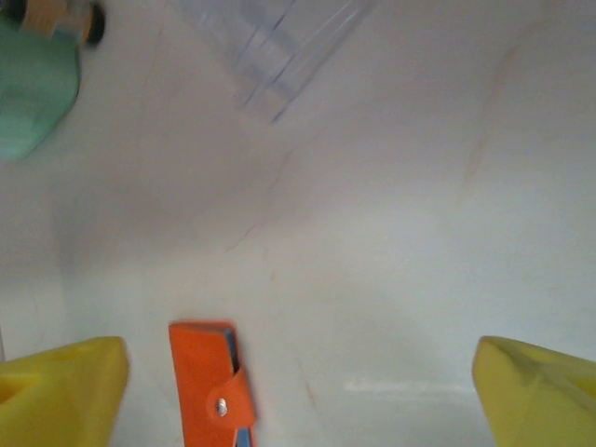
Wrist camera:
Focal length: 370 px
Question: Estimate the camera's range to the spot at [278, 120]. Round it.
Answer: 22 cm

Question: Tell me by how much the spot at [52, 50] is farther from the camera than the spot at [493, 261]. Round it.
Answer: 20 cm

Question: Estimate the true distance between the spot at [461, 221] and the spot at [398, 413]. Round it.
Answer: 11 cm

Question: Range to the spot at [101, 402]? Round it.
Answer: 8 cm

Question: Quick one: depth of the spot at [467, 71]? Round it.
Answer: 16 cm

